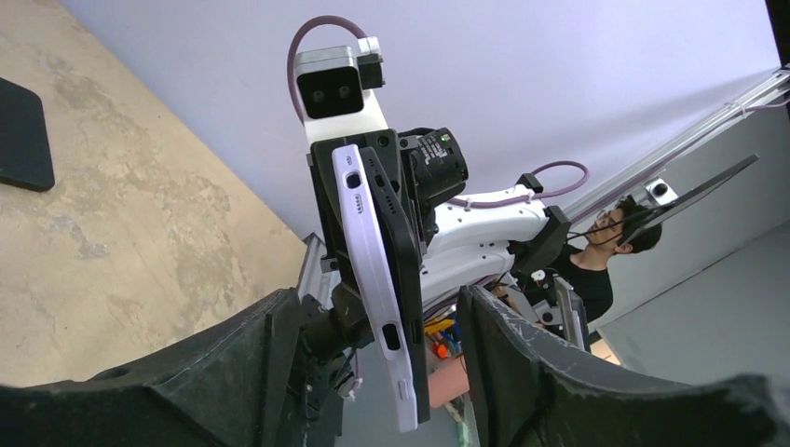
**What lateral correction lines the TCP up with the lilac case at (x=373, y=270)?**
Left 0.3 cm.

**What is the remaining forward travel for the fingers to reach the lilac case at (x=373, y=270)?**
1.3 cm.

